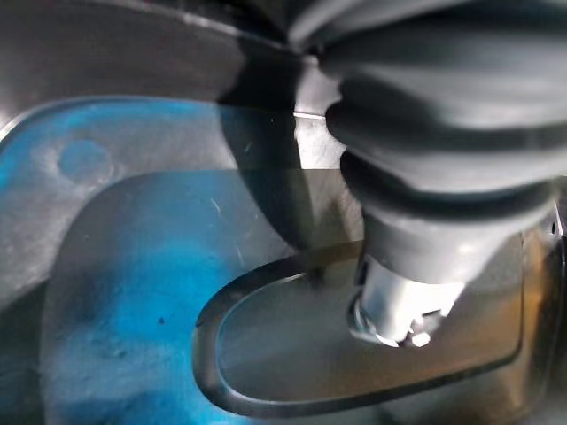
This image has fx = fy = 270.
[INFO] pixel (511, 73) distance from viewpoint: 96 mm
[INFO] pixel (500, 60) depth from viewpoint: 94 mm
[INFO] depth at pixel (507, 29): 91 mm
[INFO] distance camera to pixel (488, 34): 93 mm
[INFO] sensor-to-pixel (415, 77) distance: 110 mm
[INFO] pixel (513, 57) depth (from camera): 93 mm
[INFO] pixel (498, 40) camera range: 92 mm
